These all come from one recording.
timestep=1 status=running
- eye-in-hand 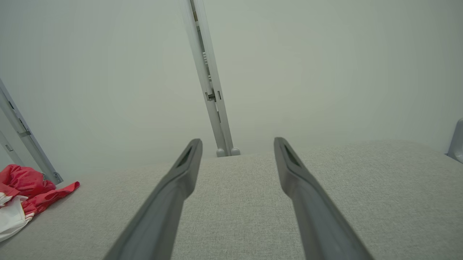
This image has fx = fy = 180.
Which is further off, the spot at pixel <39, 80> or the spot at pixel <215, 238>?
The spot at pixel <39, 80>.

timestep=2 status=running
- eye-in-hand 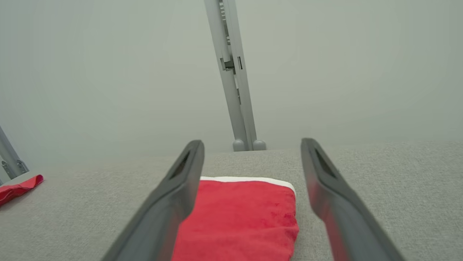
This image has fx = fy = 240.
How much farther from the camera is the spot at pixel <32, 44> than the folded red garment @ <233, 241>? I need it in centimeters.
~60.4cm.

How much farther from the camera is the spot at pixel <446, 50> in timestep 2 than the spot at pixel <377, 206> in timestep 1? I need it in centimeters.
29.6cm.

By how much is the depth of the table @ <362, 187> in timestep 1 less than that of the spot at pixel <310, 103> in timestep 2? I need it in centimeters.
39.2cm.

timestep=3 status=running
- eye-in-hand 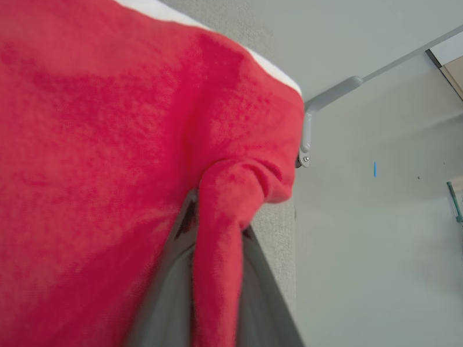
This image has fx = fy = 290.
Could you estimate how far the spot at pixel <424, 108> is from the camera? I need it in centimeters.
~231.8cm.

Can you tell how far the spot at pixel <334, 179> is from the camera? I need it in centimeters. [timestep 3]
~117.9cm.

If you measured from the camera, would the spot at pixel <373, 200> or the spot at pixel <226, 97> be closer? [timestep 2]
The spot at pixel <373, 200>.

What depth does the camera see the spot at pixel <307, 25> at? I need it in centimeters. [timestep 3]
~64.6cm.

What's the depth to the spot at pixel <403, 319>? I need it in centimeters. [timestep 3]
~125.3cm.

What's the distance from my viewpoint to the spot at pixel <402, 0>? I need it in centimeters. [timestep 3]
~59.2cm.

